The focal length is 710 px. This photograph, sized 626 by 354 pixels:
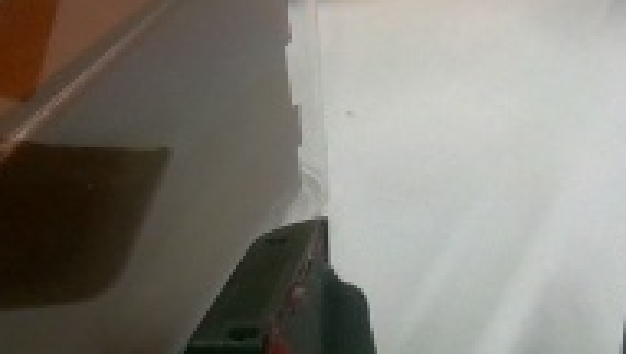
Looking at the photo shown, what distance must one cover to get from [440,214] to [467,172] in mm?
13

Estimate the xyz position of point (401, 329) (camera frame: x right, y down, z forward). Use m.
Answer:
(0.016, 0.027, 0.124)

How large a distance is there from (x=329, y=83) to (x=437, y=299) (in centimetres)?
6.4

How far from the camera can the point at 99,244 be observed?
9.0cm

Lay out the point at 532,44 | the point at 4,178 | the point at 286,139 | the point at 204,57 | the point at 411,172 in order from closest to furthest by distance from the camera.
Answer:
1. the point at 4,178
2. the point at 204,57
3. the point at 286,139
4. the point at 411,172
5. the point at 532,44

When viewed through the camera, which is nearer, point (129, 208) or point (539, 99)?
point (129, 208)

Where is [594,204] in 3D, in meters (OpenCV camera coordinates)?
(0.058, 0.005, 0.140)

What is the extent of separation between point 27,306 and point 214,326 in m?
0.025

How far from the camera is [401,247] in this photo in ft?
0.447

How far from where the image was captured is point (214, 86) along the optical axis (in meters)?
0.100

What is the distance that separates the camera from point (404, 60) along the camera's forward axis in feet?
0.572

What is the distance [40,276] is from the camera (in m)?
0.083

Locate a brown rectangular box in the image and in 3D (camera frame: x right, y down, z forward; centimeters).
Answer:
[1, 191], at (-3.0, 0.2, 7.5)

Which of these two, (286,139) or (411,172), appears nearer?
(286,139)

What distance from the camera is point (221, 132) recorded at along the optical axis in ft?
0.347

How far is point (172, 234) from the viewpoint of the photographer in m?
0.103

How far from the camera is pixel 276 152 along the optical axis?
0.122 meters

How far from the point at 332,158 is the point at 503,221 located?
3.8 centimetres
